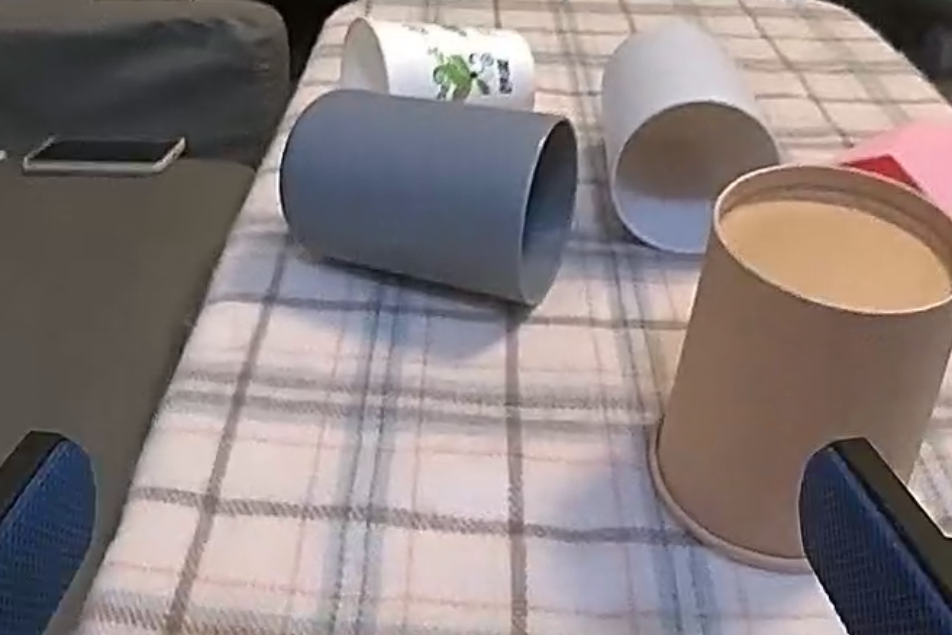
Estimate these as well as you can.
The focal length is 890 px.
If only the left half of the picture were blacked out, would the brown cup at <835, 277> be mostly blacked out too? No.
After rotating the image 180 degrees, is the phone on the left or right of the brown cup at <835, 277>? Right.
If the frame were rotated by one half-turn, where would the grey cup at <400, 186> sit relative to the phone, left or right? Left.
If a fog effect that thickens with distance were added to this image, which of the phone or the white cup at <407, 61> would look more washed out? The phone.
